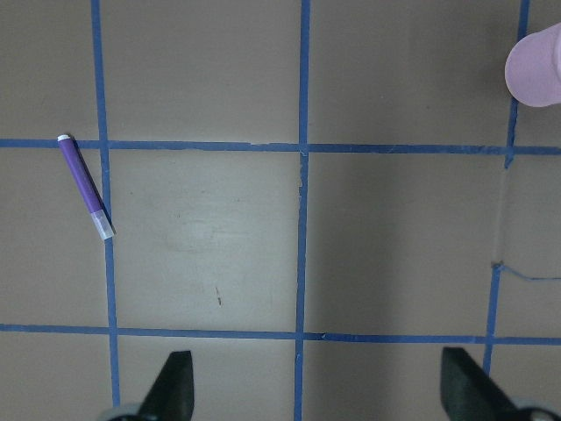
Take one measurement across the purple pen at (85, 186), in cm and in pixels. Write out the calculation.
Physical span ≈ 13.3 cm
Opposite edges: (63, 135), (108, 237)
Apparent span = sqrt((108 - 63)^2 + (237 - 135)^2) = 111 px
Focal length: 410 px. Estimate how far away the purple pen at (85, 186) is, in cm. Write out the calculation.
Depth = focal length * physical span / apparent span = 410 * 13.3 / 111 = 49.1 cm
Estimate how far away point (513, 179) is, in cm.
48.5
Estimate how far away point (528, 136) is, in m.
0.477
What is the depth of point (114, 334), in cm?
53.4
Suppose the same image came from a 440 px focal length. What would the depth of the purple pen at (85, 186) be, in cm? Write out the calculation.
Depth = focal length * physical span / apparent span = 440 * 13.3 / 111 = 52.7 cm
